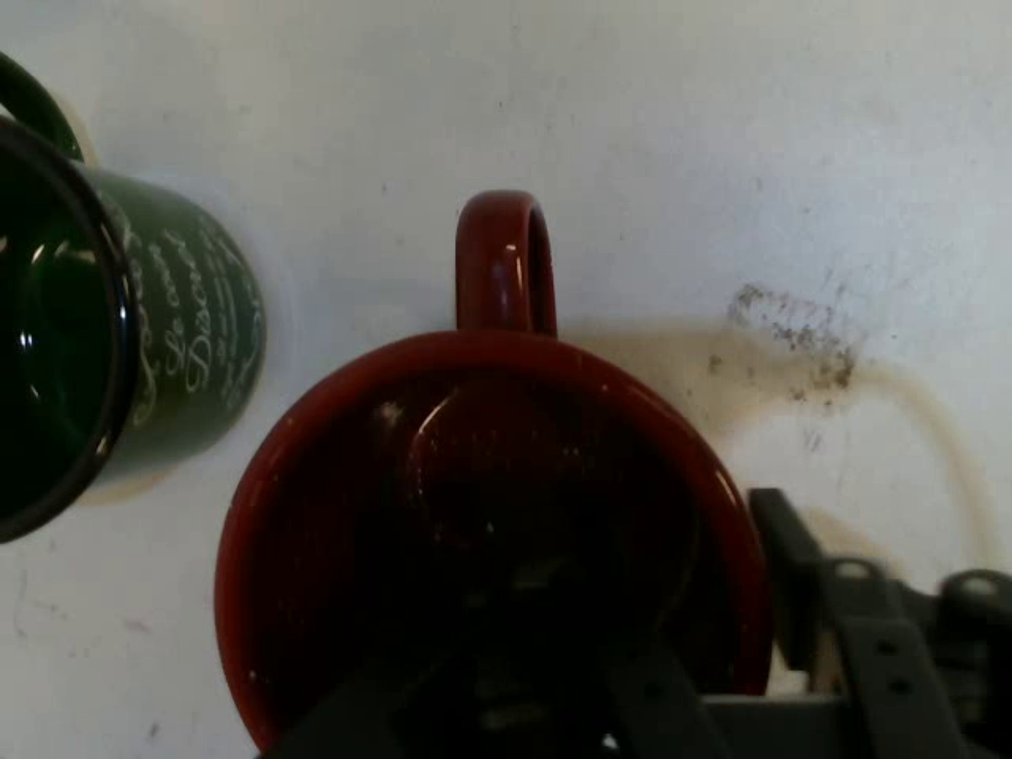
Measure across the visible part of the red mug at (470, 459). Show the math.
Physical span ≈ 7.8 cm
Edge pixels: (240, 486), (697, 434)
Span in the image = sqrt((697 - 240)^2 + (486 - 434)^2) = 460 px
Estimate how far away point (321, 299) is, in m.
0.26
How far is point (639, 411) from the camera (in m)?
0.16
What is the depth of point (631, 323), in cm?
24.4
